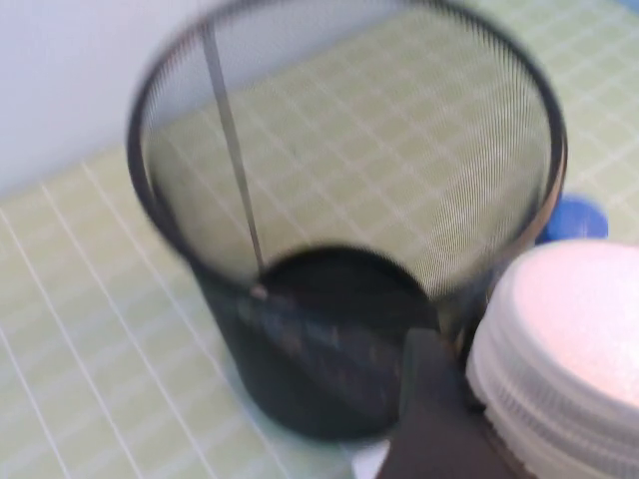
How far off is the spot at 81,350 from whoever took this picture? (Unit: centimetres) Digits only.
55.6
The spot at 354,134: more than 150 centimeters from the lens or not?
no
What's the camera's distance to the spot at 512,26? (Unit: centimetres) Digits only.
75.7
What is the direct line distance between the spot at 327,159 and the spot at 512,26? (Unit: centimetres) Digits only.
31.5
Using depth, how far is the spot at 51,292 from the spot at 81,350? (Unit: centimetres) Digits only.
7.5
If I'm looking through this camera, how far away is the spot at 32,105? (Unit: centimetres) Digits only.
61.4
